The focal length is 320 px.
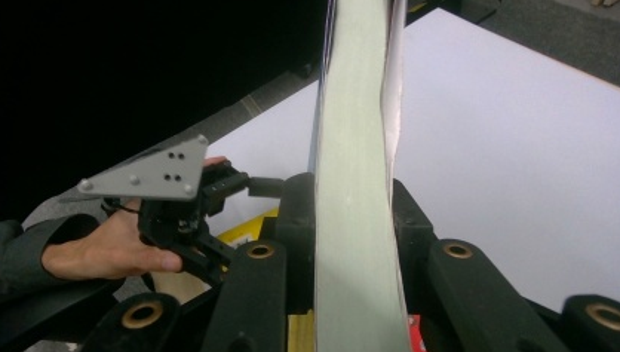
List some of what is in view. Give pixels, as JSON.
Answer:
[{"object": "pale page block", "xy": [358, 183]}]

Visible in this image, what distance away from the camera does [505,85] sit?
40.0 centimetres

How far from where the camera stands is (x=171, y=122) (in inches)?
44.00

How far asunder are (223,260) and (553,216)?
0.996ft

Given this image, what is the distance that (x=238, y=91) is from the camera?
1186mm

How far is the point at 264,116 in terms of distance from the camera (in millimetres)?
487

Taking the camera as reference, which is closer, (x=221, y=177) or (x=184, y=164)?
(x=184, y=164)

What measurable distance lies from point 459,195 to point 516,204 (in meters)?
0.053

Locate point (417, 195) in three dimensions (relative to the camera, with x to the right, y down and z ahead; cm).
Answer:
(11.6, 2.1, 35.0)

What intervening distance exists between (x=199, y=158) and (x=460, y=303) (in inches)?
8.73

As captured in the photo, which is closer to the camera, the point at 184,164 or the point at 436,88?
the point at 184,164

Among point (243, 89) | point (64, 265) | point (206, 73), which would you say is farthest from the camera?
point (243, 89)

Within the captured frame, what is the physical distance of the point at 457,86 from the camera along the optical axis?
41.8cm

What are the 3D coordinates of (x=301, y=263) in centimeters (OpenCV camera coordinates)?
(-0.2, 2.1, 7.7)

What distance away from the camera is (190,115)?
1.142m

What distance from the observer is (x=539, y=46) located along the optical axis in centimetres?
125.9

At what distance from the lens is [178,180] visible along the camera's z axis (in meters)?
0.232

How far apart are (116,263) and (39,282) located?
0.402 feet
